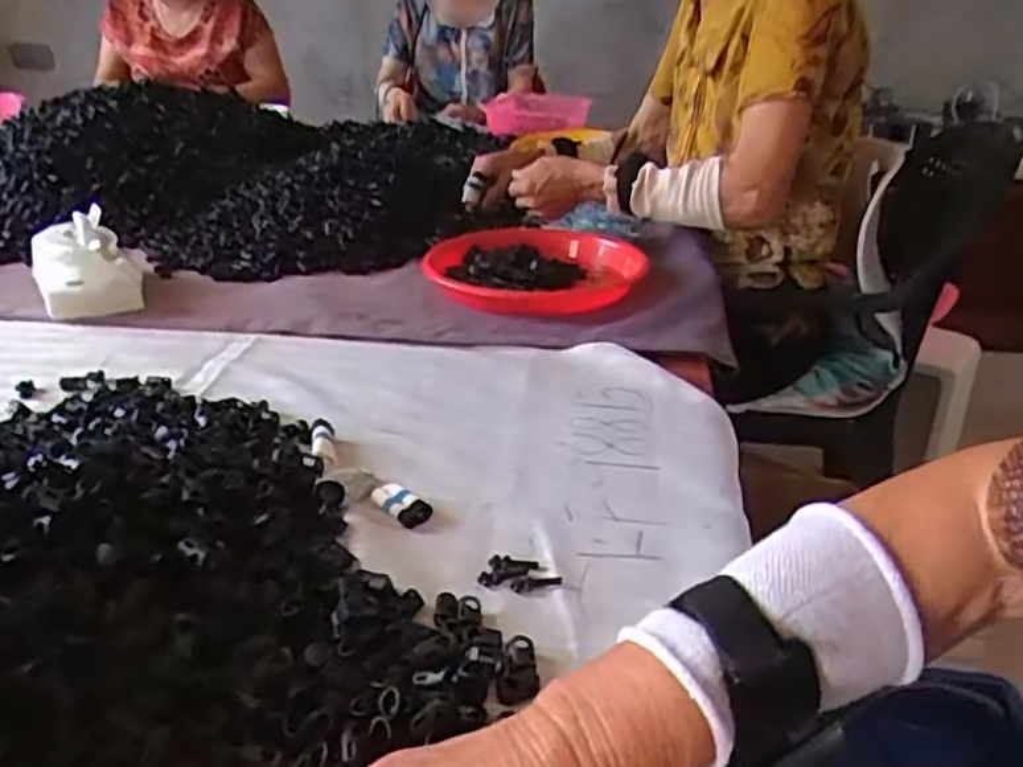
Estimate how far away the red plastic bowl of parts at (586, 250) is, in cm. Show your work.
Opposite edges: (421, 261), (649, 270)
True span ≈ 23.9 cm
Apparent span = √((649 − 421)² + (270 − 261)²) = 228 px
Focal length ≈ 800 px
Distance from the camera = focal length × true span ÷ apparent span = 800 × 23.9 ÷ 228 = 83.9 cm
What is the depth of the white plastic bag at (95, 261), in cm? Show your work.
Opposite edges: (93, 203), (93, 318)
True span ≈ 12.0 cm
Apparent span = 318 − 203 = 115 px
Distance from the camera = focal length × true span ÷ apparent span = 800 × 12.0 ÷ 115 = 83.5 cm
